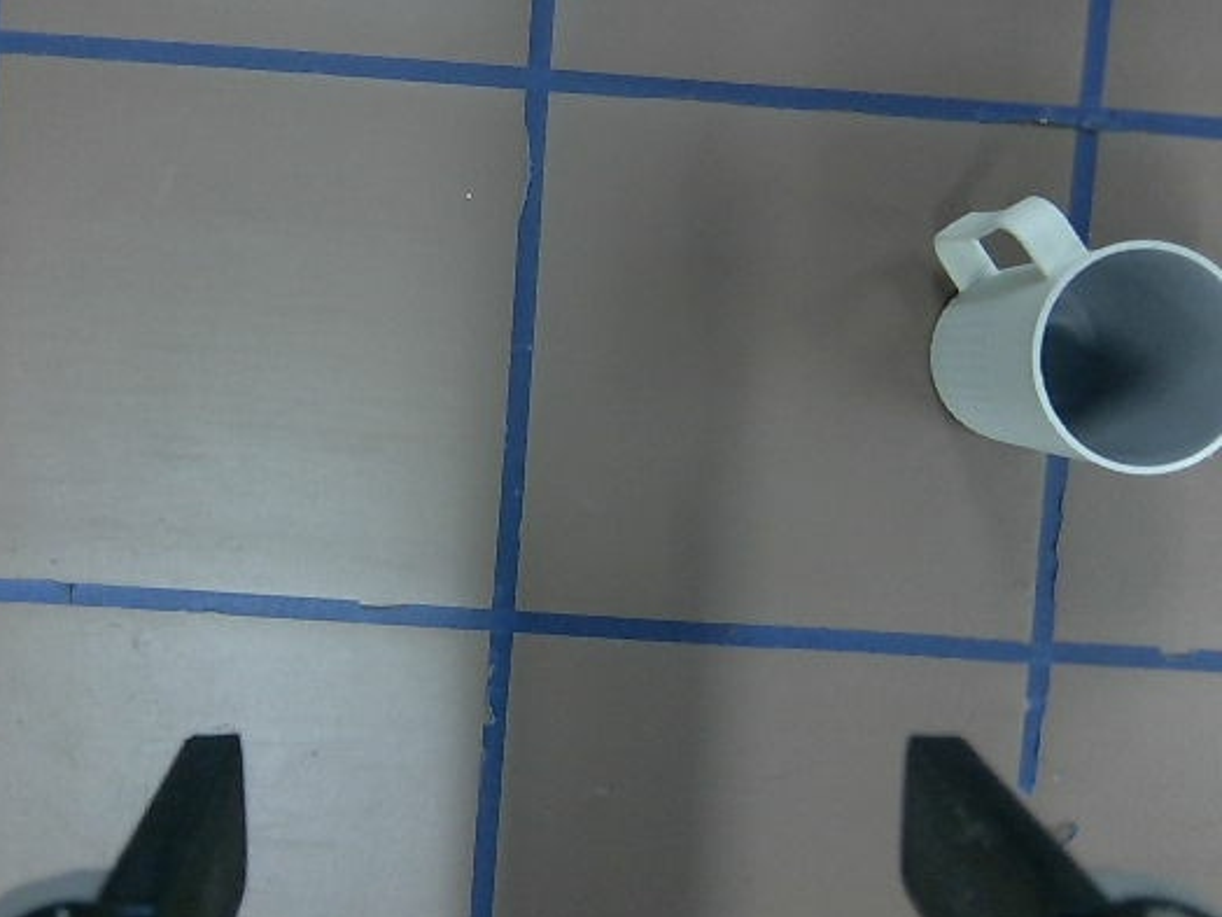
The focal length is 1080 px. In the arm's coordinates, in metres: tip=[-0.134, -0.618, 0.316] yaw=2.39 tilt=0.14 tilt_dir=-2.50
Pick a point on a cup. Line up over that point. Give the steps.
Cup: at (1078, 355)
Spot straight below the gripper: (500, 519)
Error right in the image ≈ 0.256 m
Error up in the image ≈ 0.068 m
Image right, in the arm's axes = (cos(yaw), sin(yaw)) = (cos(2.39), sin(2.39)) = (-0.731, 0.683)
Image up, in the arm's axes = (-sin(yaw), cos(yaw)) = (-0.683, -0.731)
Move = error right * image right + error up * image up = 0.256 * (-0.731, 0.683) + 0.068 * (-0.683, -0.731) = (-0.234, 0.125) m
Goal = tip + move = (-0.134, -0.618) + (-0.234, 0.125) = (-0.368, -0.493) m
Length of the move = sqrt((-0.234)^2 + 0.125^2) = 0.265 m
Lined up already (within 0.02 m)? 0.265 >= 0.02, so no
